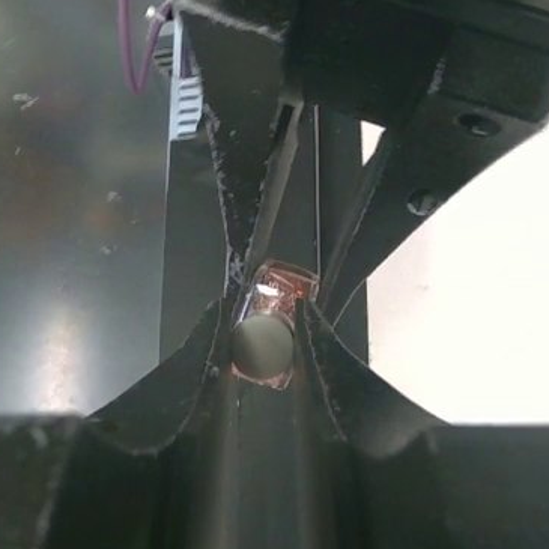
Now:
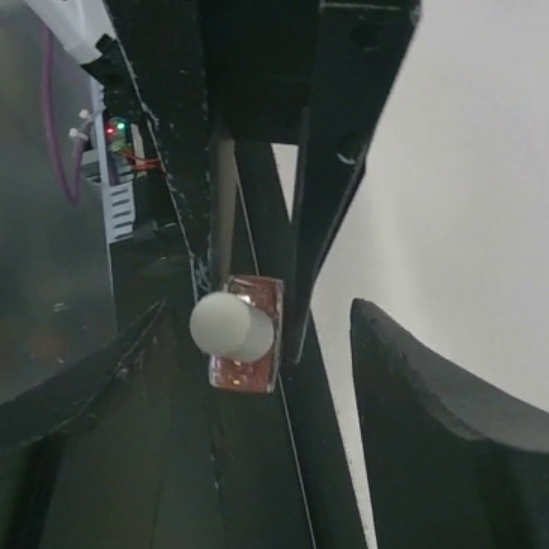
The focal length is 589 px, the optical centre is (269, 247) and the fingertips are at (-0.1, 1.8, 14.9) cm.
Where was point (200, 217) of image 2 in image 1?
[245, 219]
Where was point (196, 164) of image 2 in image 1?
[251, 172]
